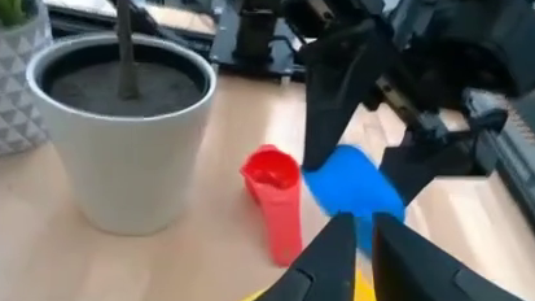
**Question:** Tell me the sideways offset of the red cup relative to the end effector. (in cm) No need to be exact.
**Answer:** 7 cm to the left.

